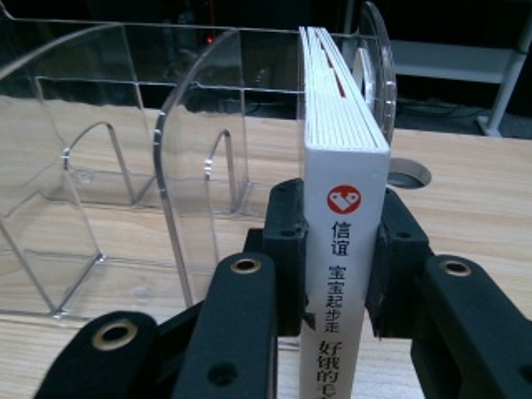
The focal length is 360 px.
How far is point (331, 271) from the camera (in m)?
0.09
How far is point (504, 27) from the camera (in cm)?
155.7
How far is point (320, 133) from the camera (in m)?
0.08
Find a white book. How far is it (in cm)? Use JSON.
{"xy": [346, 152], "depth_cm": 7.2}
